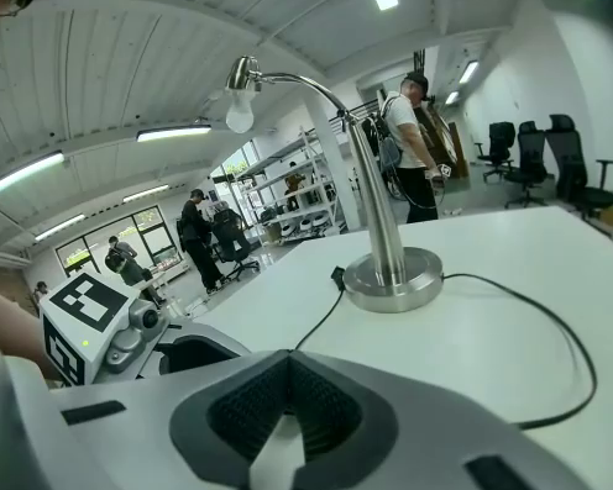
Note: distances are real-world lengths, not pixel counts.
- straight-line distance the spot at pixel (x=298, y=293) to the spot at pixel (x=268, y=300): 0.06 m.
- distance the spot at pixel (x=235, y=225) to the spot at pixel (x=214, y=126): 1.95 m.
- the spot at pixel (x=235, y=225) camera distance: 2.91 m.
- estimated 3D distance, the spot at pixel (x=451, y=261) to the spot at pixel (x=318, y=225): 3.24 m.
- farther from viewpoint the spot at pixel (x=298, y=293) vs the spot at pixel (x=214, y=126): The spot at pixel (x=214, y=126).
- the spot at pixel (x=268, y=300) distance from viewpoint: 0.36 m.
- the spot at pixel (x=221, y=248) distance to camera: 2.87 m.
